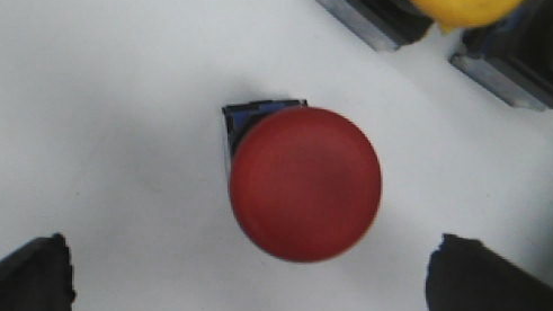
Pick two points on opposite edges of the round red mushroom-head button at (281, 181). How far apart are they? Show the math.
Actual span ~ 3.8 cm
Opposite edges: (228, 185), (380, 175)
Span in pixels = sqrt((380 - 228)**2 + (185 - 175)**2) = 152 px
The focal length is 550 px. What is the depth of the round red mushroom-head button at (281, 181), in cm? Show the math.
Distance from the camera = focal length * actual span / span in pixels = 550 * 3.8 / 152 = 13.8 cm
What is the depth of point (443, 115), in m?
0.216
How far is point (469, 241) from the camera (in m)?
0.105
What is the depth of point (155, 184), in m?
0.203
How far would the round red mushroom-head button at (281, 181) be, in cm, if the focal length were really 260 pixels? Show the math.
Distance from the camera = focal length * actual span / span in pixels = 260 * 3.8 / 152 = 6.5 cm
